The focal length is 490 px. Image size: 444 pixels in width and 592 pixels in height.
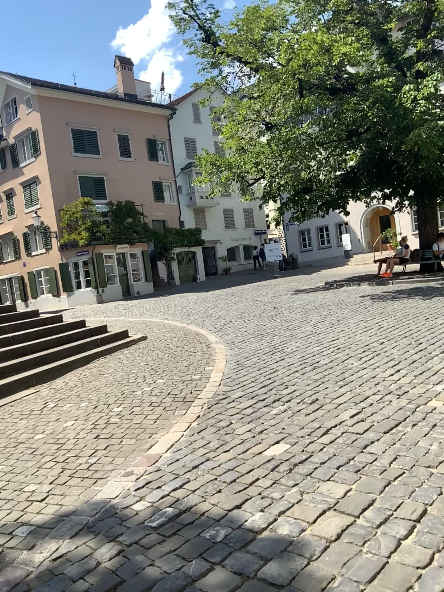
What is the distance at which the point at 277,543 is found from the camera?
226cm

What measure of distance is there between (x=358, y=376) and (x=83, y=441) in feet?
8.40

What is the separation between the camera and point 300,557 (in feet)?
7.02

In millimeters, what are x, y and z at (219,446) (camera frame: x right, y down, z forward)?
(-23, 1089, 3531)

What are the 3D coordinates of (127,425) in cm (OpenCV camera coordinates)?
(-82, 112, 422)

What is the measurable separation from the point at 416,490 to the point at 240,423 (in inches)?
64.1

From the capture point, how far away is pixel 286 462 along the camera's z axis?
310 cm

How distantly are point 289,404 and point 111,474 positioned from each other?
160 cm

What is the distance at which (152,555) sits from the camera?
7.55 feet

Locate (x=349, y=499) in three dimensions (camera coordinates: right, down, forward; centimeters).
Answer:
(65, 106, 256)

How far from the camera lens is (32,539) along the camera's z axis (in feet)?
8.59

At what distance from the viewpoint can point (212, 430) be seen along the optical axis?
3.89 metres

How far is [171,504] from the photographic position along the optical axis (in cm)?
278

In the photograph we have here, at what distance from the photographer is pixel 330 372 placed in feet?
16.4

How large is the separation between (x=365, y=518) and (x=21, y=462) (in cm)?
250

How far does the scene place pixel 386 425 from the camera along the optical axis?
3471mm
